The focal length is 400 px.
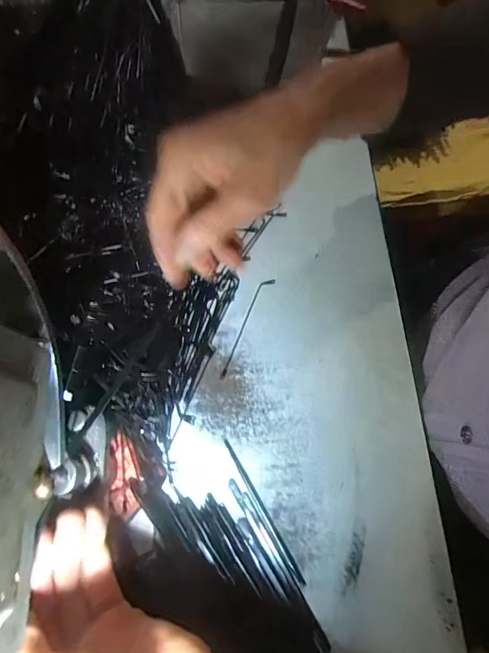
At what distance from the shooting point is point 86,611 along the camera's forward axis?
19.0cm

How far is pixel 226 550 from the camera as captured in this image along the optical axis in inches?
9.85

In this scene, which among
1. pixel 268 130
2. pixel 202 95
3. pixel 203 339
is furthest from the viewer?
pixel 202 95

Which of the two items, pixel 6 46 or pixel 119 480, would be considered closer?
pixel 119 480

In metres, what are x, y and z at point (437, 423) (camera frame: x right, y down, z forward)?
(0.134, 0.067, 0.276)

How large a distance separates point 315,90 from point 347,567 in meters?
0.28

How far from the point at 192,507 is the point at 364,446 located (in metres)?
0.12

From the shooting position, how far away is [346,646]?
9.49 inches

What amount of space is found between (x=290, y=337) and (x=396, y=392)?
0.09 meters

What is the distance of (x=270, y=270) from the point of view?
1.044 feet

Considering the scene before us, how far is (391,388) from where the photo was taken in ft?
0.95

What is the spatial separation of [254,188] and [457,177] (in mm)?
498

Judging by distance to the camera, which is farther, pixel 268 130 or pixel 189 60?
pixel 189 60

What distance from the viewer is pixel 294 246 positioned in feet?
1.07

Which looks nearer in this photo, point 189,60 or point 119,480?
point 119,480

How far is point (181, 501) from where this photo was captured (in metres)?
0.26

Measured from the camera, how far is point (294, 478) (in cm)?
27.2

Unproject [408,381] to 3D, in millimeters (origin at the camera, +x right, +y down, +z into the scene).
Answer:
(119, 40, 290)

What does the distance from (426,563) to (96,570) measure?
201 millimetres

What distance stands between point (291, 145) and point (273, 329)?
13.2 centimetres

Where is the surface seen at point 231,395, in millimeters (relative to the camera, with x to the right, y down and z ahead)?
(-10, 50, 288)

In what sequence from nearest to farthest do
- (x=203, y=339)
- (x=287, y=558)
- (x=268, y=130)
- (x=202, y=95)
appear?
(x=268, y=130)
(x=287, y=558)
(x=203, y=339)
(x=202, y=95)

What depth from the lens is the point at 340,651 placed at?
0.24 m
